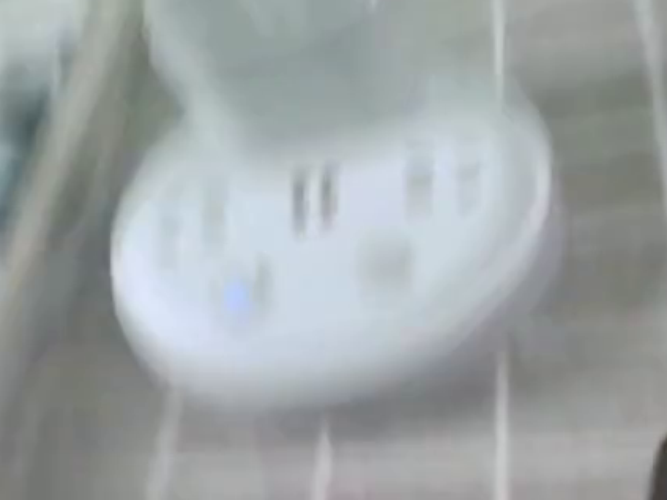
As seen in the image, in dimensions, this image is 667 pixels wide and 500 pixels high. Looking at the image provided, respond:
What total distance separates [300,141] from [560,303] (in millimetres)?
88

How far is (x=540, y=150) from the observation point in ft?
1.391

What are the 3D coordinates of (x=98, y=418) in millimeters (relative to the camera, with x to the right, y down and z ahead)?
(-73, 53, 443)

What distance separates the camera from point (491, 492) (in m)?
0.382

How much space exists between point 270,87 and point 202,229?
59 millimetres

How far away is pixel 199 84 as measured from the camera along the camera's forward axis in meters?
0.414

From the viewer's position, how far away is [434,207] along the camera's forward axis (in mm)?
421

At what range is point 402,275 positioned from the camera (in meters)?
0.407

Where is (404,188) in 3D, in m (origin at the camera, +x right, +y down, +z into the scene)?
(0.021, -0.019, 0.431)

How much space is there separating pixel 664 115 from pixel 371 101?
0.097 metres

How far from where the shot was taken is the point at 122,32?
0.549 m

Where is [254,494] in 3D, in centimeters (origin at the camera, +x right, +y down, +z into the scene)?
(-2.2, 6.8, 40.5)

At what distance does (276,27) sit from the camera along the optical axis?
0.405m

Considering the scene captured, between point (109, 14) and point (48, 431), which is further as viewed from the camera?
point (109, 14)

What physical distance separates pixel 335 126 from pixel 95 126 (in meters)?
0.126

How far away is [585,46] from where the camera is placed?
1.618 ft

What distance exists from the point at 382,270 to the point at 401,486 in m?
0.060

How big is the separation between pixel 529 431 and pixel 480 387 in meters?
0.020

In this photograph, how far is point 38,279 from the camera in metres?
0.472
